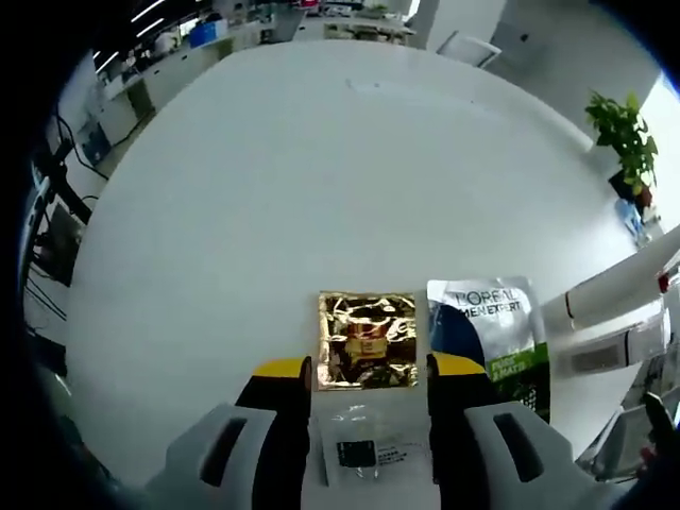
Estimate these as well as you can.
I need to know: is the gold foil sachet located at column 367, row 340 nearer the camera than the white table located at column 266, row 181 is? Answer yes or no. yes
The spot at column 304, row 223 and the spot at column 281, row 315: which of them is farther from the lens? the spot at column 304, row 223
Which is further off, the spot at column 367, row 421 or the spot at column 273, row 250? the spot at column 273, row 250
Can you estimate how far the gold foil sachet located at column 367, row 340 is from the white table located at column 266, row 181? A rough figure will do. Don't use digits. one hundred fifty-seven millimetres
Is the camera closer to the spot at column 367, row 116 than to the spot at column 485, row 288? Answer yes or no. no
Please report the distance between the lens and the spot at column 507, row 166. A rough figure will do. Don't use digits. two hundred forty-three millimetres
